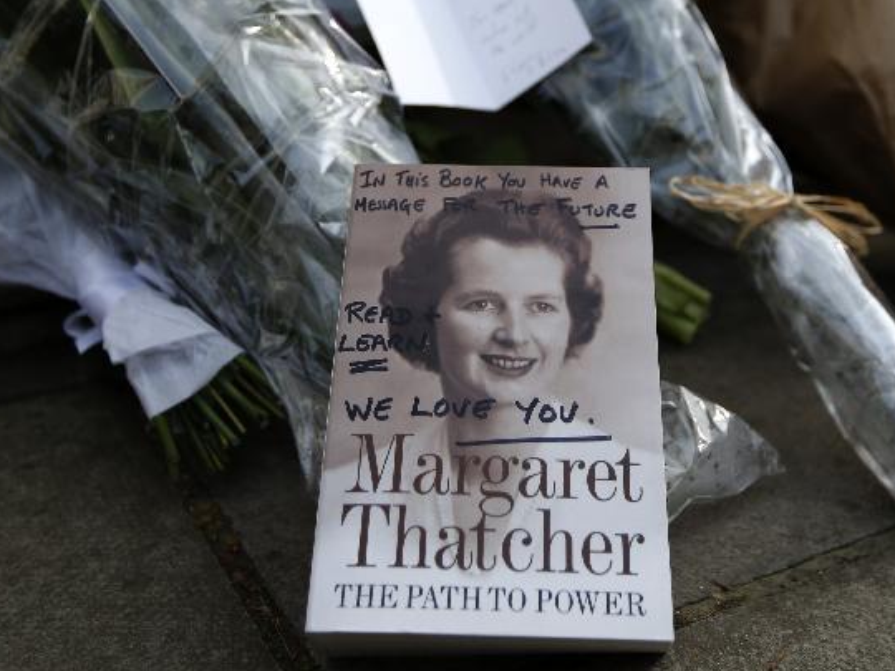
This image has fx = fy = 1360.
Prompt: The raffia twine tie @ (778, 204): how long? In mm, please. Format: JSON
Response: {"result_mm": 97}

Prompt: What's the range from the camera to the raffia twine tie @ (778, 204)? In mm, please. Format: JSON
Response: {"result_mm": 609}

